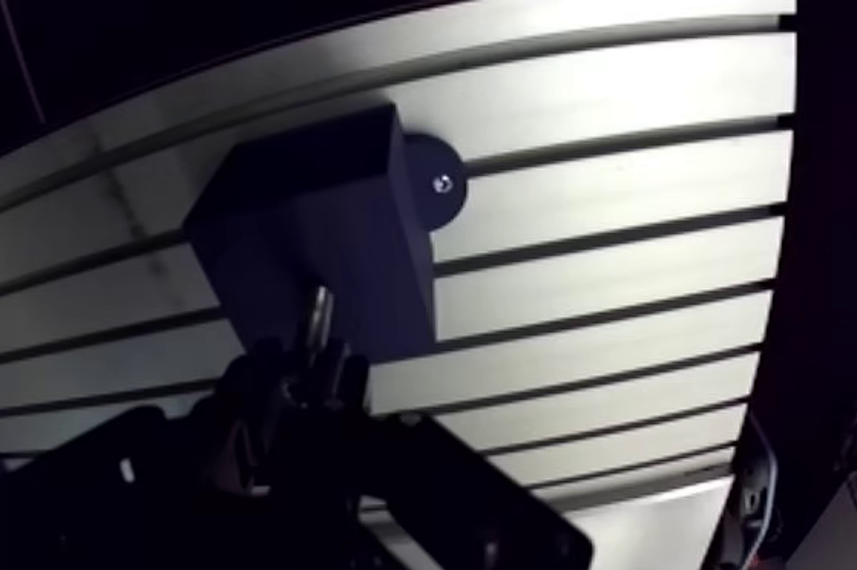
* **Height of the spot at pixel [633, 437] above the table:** 0 cm
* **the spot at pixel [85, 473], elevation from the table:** 17 cm
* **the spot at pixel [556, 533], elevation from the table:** 19 cm
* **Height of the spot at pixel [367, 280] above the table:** 7 cm
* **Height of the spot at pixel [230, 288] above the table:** 7 cm
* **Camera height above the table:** 24 cm
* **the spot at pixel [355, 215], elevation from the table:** 7 cm
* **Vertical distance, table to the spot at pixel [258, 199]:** 6 cm
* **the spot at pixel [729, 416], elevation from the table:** 0 cm
